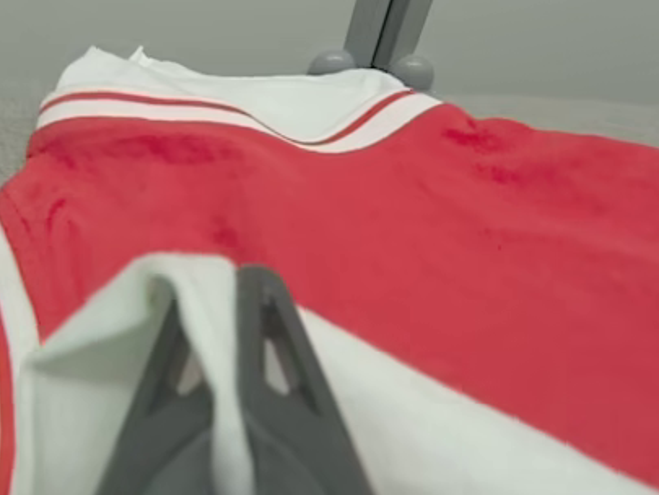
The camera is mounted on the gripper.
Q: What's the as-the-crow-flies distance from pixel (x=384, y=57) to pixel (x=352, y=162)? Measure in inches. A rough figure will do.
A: 17in.
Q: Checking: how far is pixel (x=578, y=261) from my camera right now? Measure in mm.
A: 259mm.
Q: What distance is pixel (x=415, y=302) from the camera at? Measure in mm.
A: 229mm.
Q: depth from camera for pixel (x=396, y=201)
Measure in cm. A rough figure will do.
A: 27cm.
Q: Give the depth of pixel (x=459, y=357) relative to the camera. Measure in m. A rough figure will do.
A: 0.21m.
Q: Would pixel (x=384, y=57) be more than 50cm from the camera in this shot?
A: Yes.
